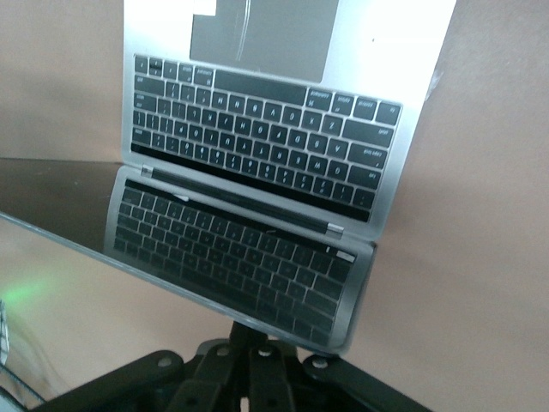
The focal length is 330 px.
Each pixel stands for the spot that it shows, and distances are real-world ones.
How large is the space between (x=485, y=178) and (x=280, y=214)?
0.176m

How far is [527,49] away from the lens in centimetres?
23.0

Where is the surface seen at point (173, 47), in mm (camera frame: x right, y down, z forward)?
(-101, -157, 323)

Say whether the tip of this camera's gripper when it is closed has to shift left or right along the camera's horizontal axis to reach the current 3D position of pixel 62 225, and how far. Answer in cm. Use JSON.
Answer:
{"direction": "left", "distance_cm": 11.2}

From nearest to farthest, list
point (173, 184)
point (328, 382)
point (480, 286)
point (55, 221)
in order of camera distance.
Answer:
point (328, 382) < point (55, 221) < point (480, 286) < point (173, 184)

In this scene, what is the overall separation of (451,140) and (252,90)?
0.573 ft

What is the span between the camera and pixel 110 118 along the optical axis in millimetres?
380

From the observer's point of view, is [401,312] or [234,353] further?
[401,312]

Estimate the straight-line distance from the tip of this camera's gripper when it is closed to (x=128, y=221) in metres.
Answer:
0.122

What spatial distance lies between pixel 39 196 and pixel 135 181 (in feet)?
0.392

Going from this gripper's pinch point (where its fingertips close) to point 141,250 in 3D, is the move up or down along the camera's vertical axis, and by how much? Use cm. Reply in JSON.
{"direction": "up", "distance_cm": 3.6}

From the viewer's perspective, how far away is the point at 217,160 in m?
0.336

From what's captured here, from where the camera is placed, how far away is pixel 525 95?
0.776 feet

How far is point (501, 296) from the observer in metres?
0.278

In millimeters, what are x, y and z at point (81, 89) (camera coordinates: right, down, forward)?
(-230, -138, 386)

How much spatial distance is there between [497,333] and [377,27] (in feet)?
0.904

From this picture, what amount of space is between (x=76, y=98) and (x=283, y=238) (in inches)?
12.39

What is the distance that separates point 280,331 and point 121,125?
13.10 inches

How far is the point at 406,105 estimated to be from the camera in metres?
0.260

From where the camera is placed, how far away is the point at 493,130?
0.249 meters

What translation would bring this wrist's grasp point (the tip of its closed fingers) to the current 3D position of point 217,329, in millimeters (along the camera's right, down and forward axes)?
(-62, 90, 244)

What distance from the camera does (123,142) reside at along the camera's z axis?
0.378 meters

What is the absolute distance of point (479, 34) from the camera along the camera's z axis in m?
0.237

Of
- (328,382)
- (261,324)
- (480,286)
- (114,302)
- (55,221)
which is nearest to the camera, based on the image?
(328,382)

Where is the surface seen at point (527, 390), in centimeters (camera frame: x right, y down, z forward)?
(22.1, 16.1, 29.0)

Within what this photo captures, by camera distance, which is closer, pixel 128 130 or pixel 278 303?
pixel 278 303

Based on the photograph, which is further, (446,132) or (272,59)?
(272,59)
